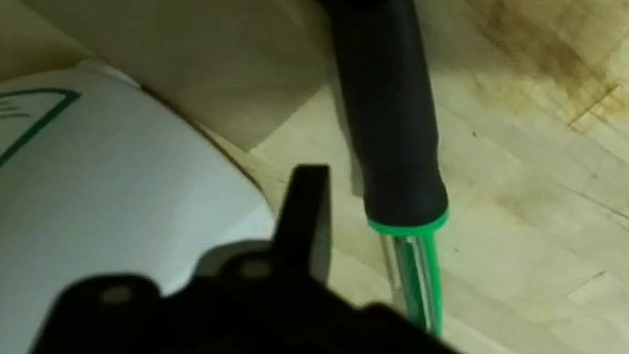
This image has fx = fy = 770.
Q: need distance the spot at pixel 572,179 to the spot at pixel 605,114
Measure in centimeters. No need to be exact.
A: It's about 3 cm.
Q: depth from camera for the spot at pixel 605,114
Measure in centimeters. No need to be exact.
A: 25 cm.
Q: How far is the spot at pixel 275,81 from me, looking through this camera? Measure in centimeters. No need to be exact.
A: Looks like 27 cm.
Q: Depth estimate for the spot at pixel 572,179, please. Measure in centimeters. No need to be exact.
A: 27 cm from the camera.
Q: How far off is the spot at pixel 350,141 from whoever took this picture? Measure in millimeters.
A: 265 mm, roughly.
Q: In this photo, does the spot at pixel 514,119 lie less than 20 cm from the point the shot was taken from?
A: Nope
